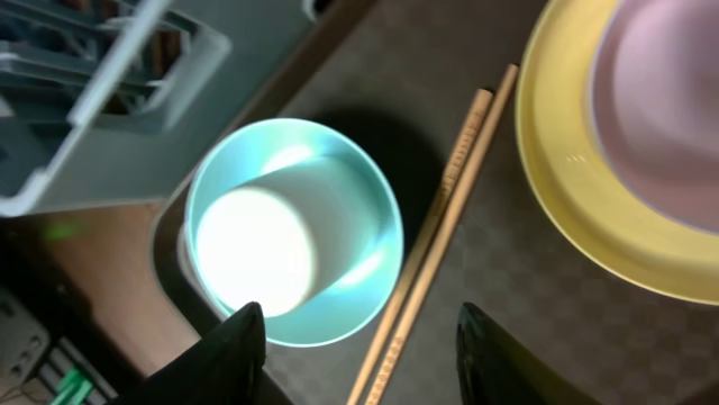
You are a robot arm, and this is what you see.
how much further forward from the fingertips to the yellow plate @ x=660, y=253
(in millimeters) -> 87 millimeters.
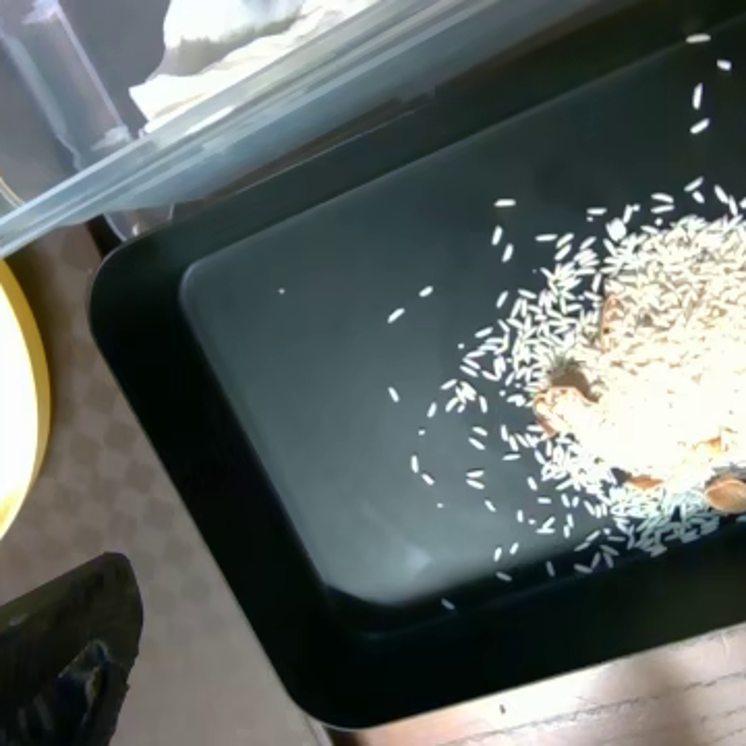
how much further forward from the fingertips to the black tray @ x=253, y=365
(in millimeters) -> 159 millimeters.
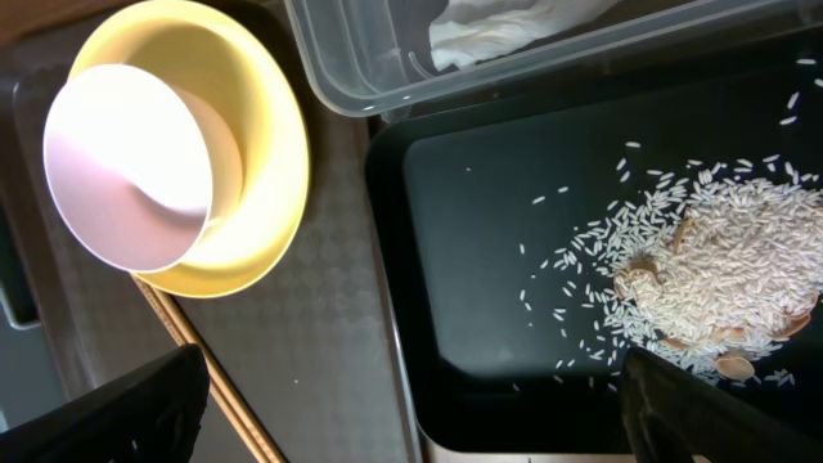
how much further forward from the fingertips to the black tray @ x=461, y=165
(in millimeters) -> 163 millimeters.
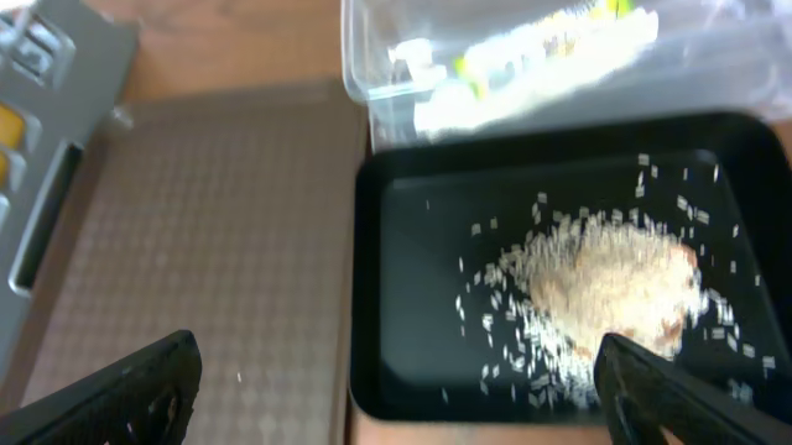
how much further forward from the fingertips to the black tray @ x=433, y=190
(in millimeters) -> 232 millimeters.
